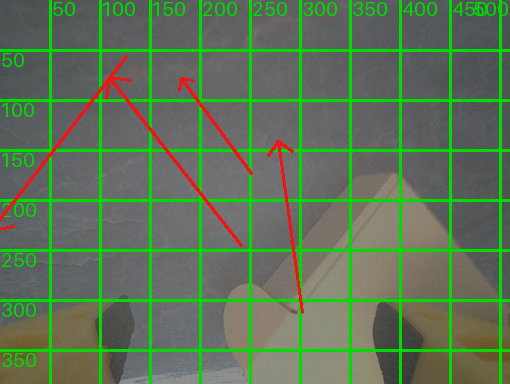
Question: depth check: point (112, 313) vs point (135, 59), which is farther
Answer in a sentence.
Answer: Comparing point (112, 313) with point (135, 59), the object at greater depth is point (135, 59).

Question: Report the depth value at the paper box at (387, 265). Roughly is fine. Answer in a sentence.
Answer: From the look of it, the paper box at (387, 265) is 19 centimeters from the camera.

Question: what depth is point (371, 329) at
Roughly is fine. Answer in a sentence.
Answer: The depth of point (371, 329) is 18 centimeters.

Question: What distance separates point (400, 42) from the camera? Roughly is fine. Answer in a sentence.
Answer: The distance from the camera to point (400, 42) is 25 centimeters.

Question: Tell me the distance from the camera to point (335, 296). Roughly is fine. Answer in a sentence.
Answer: From the lens, point (335, 296) is about 17 centimeters away.

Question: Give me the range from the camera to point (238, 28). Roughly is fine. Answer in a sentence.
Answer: Looking through the camera, point (238, 28) is about 21 centimeters away.

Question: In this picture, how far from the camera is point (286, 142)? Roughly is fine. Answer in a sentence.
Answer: Seen from the camera, point (286, 142) lies at a depth of 22 centimeters.

